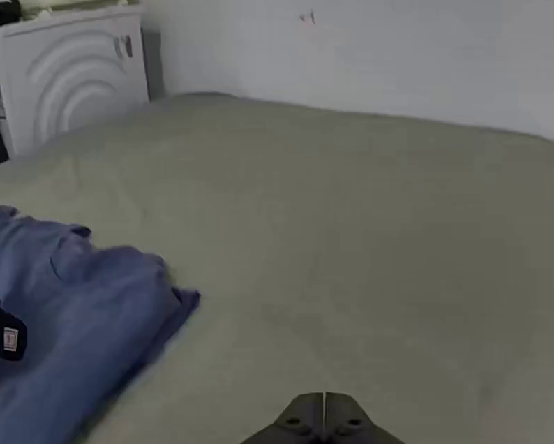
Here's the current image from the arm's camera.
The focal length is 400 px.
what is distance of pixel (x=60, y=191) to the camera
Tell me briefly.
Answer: The z-distance from the camera to pixel (x=60, y=191) is 63.1 centimeters.
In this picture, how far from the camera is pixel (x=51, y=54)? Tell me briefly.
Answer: The camera depth at pixel (x=51, y=54) is 98.2 centimeters.
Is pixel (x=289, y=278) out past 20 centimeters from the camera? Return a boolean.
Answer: True
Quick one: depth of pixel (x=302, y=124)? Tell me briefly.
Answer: The distance from the camera to pixel (x=302, y=124) is 91.9 centimeters.
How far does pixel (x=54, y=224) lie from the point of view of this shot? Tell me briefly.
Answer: The camera is separated from pixel (x=54, y=224) by 51.5 centimeters.
